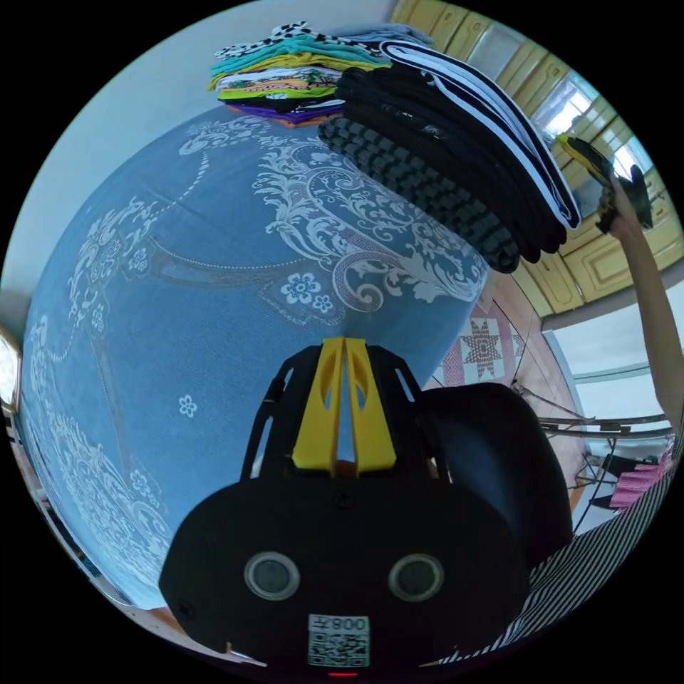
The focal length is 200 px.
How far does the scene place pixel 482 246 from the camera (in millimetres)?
205

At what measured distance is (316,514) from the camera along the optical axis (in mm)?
43

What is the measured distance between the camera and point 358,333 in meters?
0.180

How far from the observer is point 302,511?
0.044 metres

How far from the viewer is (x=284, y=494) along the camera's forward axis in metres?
0.047

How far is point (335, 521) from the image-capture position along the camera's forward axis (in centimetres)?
4.2

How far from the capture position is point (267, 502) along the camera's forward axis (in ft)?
0.146

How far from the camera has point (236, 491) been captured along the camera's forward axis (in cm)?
4.6
